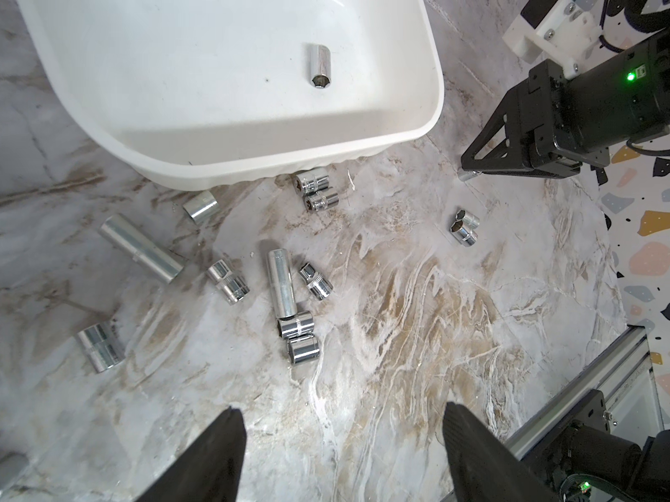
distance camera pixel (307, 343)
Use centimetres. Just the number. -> 20.9
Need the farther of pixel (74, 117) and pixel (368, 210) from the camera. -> pixel (368, 210)
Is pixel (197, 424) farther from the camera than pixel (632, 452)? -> No
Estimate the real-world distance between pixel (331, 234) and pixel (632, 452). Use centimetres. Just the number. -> 41.4
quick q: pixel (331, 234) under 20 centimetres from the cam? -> No
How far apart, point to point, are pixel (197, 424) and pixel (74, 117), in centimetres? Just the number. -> 17.5
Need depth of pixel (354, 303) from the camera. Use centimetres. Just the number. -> 24.7
